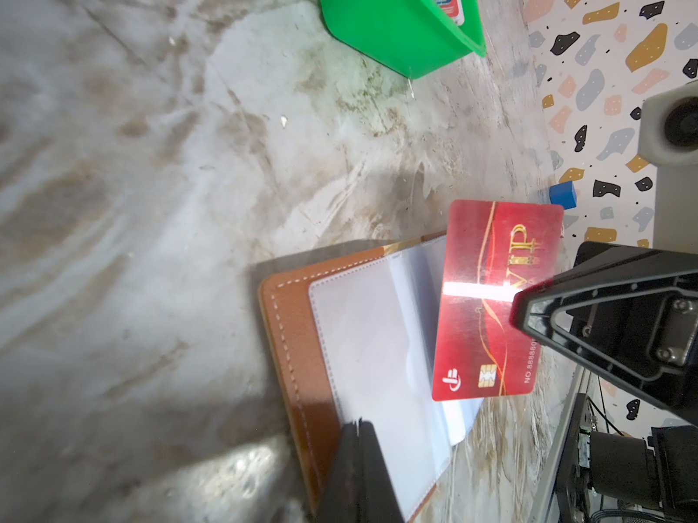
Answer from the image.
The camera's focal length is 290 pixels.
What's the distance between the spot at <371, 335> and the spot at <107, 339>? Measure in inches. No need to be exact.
3 in

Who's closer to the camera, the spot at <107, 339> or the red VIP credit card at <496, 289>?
the spot at <107, 339>

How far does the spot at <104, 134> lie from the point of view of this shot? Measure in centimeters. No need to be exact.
7 cm

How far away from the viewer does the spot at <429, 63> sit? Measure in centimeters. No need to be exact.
16 cm

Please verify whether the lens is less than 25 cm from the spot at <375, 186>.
yes

